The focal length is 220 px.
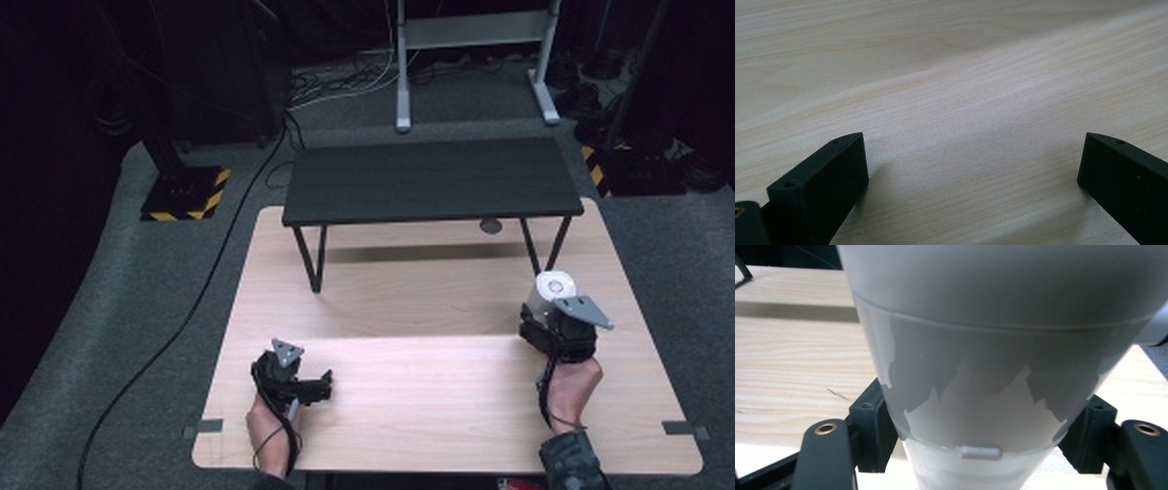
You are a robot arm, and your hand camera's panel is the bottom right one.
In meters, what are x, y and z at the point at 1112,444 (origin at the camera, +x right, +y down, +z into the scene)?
(0.051, 0.024, 0.069)

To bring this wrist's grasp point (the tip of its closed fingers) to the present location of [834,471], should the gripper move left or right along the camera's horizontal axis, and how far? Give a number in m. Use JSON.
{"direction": "left", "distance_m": 0.036}

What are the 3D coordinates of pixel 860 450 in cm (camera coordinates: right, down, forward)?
(-3.0, 2.8, 7.3)

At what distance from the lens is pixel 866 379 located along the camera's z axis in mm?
207

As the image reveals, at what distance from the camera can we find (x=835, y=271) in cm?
37.9

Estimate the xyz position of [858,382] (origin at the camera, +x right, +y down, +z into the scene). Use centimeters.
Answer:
(-8.6, 1.4, 20.4)

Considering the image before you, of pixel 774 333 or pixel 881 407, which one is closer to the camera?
pixel 881 407

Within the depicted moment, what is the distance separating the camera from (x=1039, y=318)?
0.122 feet

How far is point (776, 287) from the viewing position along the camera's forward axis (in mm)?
335

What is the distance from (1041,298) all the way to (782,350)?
10.82 inches

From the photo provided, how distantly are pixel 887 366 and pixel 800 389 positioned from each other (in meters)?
0.19

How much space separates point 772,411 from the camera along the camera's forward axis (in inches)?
7.03

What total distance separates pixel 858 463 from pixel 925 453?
0.02m

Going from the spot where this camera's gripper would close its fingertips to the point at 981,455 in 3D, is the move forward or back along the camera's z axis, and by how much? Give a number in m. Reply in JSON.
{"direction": "back", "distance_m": 0.051}

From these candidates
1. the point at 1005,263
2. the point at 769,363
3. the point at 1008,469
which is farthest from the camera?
the point at 769,363

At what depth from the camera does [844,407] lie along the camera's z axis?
0.604 ft

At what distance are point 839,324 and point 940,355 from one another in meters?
0.26

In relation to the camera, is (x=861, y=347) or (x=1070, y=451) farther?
(x=861, y=347)

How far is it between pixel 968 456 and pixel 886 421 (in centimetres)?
3.3

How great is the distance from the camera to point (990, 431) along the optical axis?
0.06 m

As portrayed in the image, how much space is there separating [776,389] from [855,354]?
7.3 cm

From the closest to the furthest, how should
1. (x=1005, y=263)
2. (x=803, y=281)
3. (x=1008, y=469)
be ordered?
(x=1005, y=263), (x=1008, y=469), (x=803, y=281)

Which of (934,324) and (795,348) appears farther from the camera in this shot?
(795,348)

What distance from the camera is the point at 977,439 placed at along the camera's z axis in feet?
0.20

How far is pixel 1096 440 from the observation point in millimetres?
74

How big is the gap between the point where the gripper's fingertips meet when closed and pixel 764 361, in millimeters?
221

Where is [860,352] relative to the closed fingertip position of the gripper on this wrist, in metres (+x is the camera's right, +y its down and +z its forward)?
(-0.104, -0.022, 0.120)
